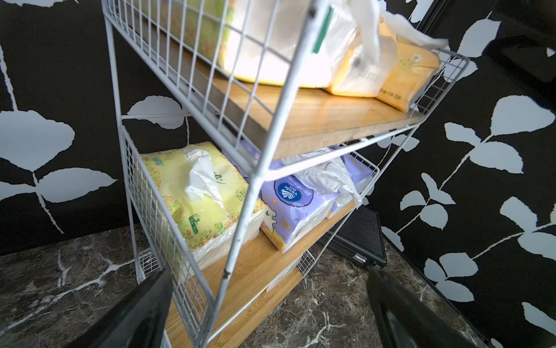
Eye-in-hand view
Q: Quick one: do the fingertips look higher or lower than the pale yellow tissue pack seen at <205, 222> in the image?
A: lower
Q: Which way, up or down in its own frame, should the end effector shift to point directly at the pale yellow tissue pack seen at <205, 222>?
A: down
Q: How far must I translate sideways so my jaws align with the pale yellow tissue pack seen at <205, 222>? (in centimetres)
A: left 5.7 centimetres
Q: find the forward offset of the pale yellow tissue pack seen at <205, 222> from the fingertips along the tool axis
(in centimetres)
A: approximately 6.7 centimetres
